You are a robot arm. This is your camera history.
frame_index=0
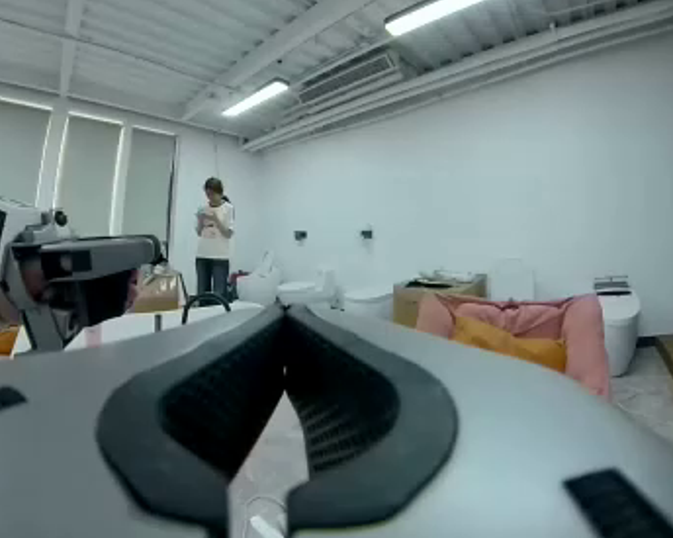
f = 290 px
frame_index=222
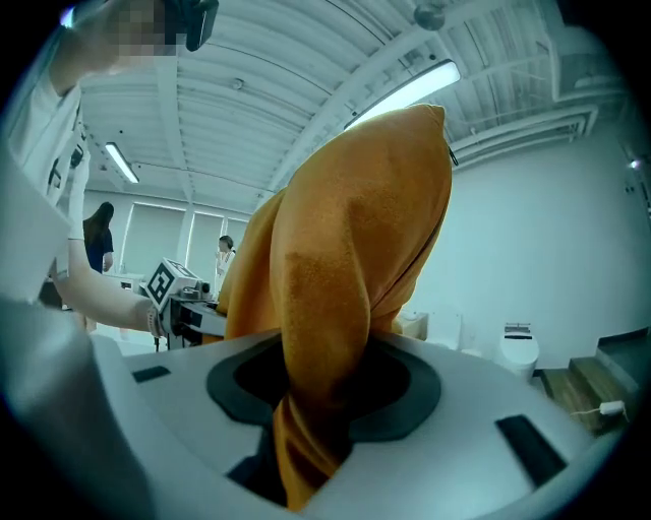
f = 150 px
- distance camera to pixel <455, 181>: 158 centimetres
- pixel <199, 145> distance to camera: 163 centimetres
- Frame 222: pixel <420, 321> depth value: 155 centimetres
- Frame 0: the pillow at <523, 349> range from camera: 90 centimetres
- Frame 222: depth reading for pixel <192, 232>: 317 centimetres
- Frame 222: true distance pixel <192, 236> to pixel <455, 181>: 536 centimetres
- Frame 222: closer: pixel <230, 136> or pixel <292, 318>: Pixel <292, 318>
